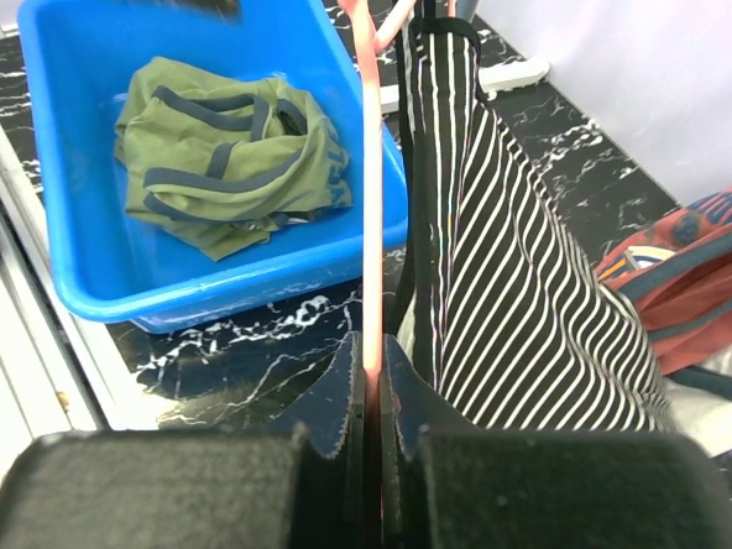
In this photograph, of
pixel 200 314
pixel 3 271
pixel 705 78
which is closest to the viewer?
pixel 200 314

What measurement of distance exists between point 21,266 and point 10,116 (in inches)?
8.22

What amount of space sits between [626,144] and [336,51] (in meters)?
0.45

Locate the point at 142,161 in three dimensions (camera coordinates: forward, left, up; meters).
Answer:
(0.477, 0.218, 0.111)

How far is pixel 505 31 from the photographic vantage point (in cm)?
77.7

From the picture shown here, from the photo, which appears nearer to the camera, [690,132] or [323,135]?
[323,135]

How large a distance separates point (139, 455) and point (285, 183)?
1.505 ft

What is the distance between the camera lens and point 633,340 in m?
0.34

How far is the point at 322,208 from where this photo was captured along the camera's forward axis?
55.3 cm

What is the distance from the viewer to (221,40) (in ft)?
1.99

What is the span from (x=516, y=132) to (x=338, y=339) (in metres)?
0.40

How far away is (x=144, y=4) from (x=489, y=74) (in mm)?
459

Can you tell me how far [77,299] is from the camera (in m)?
0.36

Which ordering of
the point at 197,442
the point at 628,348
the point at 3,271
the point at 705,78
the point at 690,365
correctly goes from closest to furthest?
the point at 197,442, the point at 628,348, the point at 690,365, the point at 3,271, the point at 705,78

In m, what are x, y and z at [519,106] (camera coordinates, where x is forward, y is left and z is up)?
(0.712, -0.228, 0.248)

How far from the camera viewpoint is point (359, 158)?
0.53 metres

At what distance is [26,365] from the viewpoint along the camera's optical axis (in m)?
0.45

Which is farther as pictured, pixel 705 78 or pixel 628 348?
pixel 705 78

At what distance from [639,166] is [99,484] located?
0.80 metres

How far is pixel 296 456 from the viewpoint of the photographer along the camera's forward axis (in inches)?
1.39

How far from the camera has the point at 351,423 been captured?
3.18 inches

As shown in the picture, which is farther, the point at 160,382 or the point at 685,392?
the point at 160,382

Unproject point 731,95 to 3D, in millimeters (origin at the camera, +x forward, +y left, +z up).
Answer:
(550, -426, 209)
